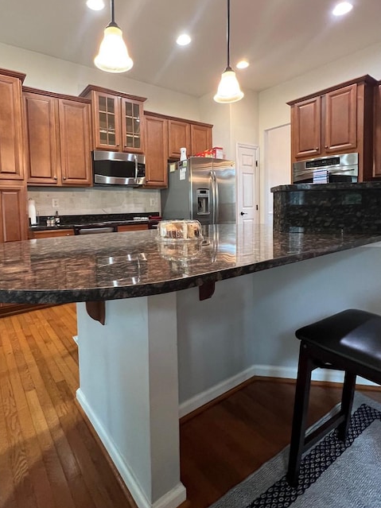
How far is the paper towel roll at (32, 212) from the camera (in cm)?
321.1
